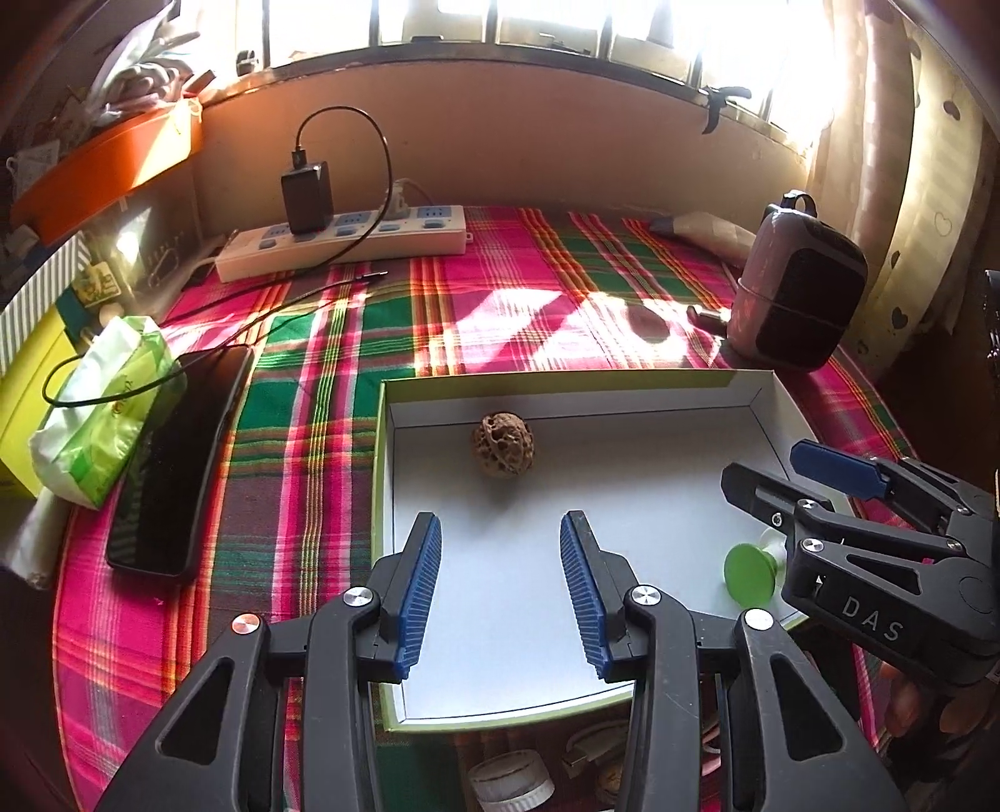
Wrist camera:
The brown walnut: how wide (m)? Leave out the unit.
0.028

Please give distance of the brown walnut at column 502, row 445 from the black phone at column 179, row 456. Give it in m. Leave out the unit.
0.183

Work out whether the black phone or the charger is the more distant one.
charger

